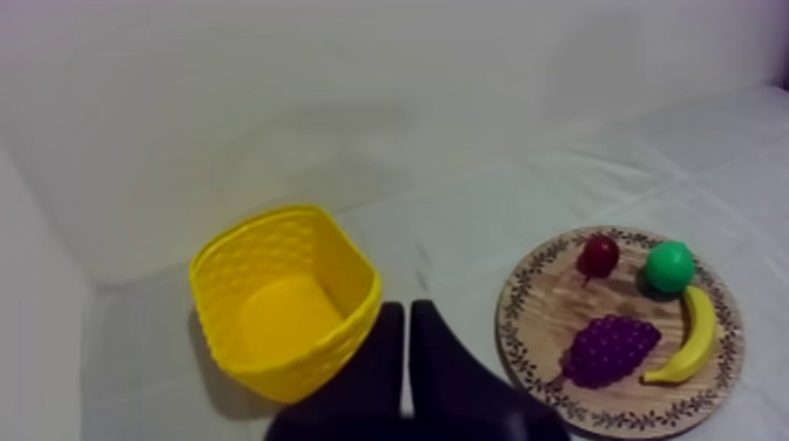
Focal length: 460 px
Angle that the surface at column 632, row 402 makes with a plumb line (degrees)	77
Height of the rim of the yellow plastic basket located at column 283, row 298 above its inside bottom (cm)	11.1
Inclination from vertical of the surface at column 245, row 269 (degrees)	6
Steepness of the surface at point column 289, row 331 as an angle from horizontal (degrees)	1
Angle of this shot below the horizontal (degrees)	39
